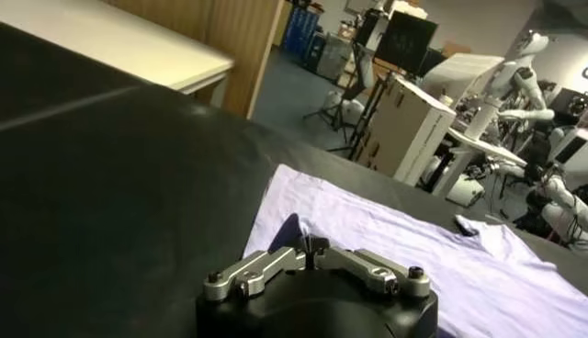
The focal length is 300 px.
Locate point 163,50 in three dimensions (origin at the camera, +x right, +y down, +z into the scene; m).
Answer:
(-0.379, -0.343, 0.866)

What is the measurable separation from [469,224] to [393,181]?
0.155 m

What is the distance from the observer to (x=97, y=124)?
1.348 feet

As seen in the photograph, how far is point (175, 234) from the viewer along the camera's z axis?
29.6 cm

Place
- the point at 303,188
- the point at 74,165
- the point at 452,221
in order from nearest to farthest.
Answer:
the point at 74,165 → the point at 303,188 → the point at 452,221

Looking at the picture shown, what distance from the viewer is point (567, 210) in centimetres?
152.0

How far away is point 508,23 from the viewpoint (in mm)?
6499

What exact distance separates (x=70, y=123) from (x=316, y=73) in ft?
20.872

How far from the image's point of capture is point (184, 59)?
86.9 centimetres

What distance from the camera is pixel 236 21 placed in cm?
112.7

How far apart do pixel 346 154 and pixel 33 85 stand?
255.0 centimetres

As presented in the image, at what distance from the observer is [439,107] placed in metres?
1.233

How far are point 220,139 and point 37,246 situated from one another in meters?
0.298

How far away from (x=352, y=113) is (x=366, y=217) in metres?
3.339

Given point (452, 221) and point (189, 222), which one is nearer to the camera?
point (189, 222)

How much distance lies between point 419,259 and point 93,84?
58.1 cm

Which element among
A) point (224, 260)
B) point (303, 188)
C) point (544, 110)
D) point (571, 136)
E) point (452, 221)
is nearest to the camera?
point (224, 260)

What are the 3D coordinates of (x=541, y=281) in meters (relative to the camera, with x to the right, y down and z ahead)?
(0.383, 0.172, 0.462)

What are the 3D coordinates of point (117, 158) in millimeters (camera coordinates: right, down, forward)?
(-214, -14, 362)

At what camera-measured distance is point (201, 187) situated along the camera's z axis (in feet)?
1.230

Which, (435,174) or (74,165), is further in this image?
(435,174)

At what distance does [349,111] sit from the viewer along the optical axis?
364.4cm

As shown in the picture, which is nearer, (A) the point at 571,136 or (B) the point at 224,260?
(B) the point at 224,260
